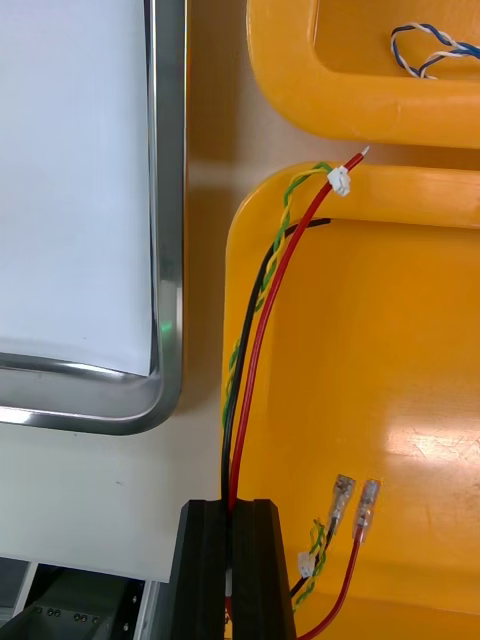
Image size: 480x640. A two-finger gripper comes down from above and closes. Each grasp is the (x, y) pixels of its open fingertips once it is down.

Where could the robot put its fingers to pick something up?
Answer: [[281, 185], [360, 220]]

